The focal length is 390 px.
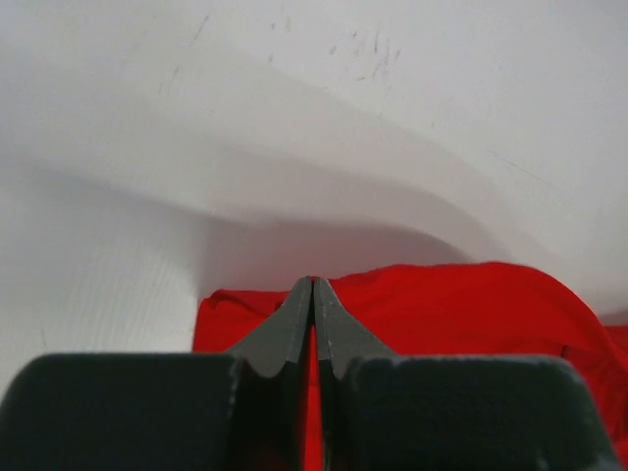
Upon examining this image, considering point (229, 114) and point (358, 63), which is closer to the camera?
point (229, 114)

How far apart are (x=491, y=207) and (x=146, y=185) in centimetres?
29.0

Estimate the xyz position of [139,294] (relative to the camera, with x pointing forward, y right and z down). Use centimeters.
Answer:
(23.3, -10.7, 3.2)

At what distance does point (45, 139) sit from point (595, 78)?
49.9cm

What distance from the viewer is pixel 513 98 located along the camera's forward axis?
355mm

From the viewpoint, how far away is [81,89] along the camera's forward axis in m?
0.212

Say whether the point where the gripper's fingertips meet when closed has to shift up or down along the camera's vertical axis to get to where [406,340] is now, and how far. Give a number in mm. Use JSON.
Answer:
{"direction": "down", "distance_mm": 61}

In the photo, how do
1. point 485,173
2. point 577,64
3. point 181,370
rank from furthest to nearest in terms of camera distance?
point 577,64
point 485,173
point 181,370

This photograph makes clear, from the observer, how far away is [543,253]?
39.1 centimetres

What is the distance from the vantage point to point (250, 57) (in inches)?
9.85

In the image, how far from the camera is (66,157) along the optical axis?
212mm

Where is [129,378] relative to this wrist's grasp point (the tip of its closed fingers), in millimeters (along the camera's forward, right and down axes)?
(-118, -14, -6)

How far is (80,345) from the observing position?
223mm

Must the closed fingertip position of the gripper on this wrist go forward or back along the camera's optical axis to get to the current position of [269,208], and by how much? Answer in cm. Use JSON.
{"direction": "forward", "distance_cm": 11.4}

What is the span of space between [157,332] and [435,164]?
0.247 meters

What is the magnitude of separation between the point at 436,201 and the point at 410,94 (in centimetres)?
8.9

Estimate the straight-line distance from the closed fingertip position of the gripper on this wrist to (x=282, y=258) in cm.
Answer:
12.3

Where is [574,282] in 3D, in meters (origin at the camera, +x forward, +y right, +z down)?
(0.417, 0.283, 0.044)

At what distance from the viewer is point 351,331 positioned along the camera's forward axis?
91 millimetres

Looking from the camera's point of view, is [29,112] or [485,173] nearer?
[29,112]

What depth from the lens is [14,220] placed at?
0.671ft

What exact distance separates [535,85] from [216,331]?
36.3 centimetres

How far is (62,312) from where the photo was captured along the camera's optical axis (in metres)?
0.217

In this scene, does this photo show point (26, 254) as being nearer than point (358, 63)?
Yes

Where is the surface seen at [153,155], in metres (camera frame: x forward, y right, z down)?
(0.230, -0.098, -0.052)

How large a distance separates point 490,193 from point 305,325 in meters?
0.309

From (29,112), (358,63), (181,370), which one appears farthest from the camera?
(358,63)
